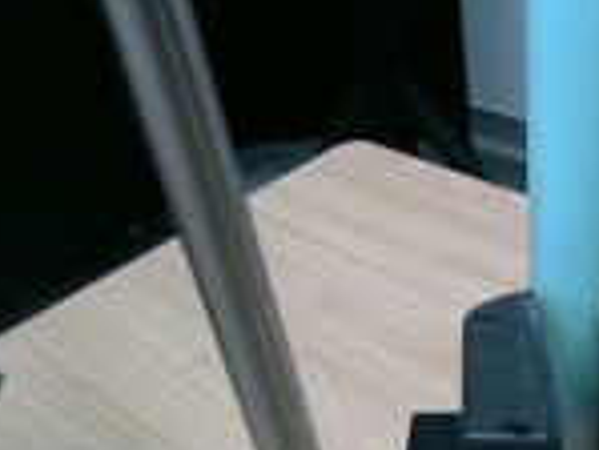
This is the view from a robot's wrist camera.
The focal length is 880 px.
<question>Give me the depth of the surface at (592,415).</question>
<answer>about 10.1 cm</answer>
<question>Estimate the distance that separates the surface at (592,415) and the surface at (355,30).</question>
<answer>about 160.5 cm</answer>
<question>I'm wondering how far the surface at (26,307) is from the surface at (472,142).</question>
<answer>about 98.6 cm</answer>
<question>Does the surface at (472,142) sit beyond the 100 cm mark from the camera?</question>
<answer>yes</answer>
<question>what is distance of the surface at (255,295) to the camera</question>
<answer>about 24.2 cm</answer>
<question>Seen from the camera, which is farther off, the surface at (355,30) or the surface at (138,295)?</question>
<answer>the surface at (355,30)</answer>
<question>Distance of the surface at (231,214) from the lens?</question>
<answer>about 23.0 cm</answer>
